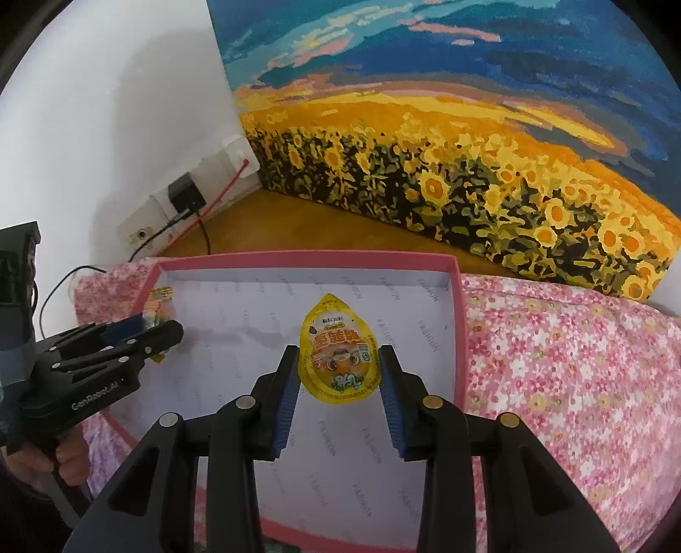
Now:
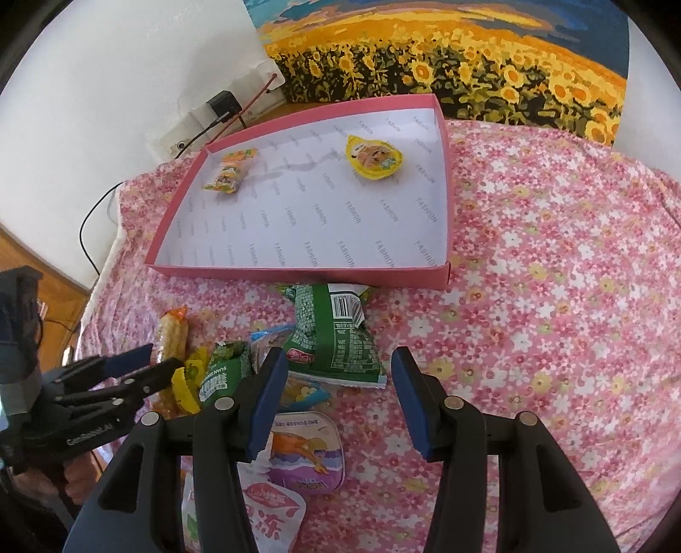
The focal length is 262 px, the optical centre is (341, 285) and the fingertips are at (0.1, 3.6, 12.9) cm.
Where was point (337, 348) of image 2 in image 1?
out of view
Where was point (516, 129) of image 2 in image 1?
[545, 290]
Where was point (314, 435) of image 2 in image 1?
out of view
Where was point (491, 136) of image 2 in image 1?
[517, 314]
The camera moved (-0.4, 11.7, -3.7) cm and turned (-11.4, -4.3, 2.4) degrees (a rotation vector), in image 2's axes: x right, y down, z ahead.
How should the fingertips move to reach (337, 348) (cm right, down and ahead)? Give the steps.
In image 1: out of view, so can't triangulate
Depth by eye ≈ 12.0 cm
Right of the camera = (x - centre x) * depth / focal length = (337 - 341) * 12.0 / 262 = -0.2 cm
Down from the camera = (y - centre y) * depth / focal length = (348 - 285) * 12.0 / 262 = 2.9 cm
Offset = (right, down, depth) - fingertips = (-0.2, 2.9, 12.0) - (0.1, 3.6, 12.9) = (-0.3, -0.7, -0.9) cm
Would closing now pinch that exact spot? yes
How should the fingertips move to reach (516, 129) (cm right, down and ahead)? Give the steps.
In image 1: (545, 290)
Lens distortion: too large to triangulate
Depth by eye ≈ 17.3 cm
Right of the camera ≈ 16.5 cm
Down from the camera ≈ -14.8 cm
Offset = (right, down, depth) - fingertips = (16.5, -14.8, 17.3) - (0.1, 3.6, 12.9) = (16.4, -18.4, 4.4) cm
Would closing now pinch that exact spot? no
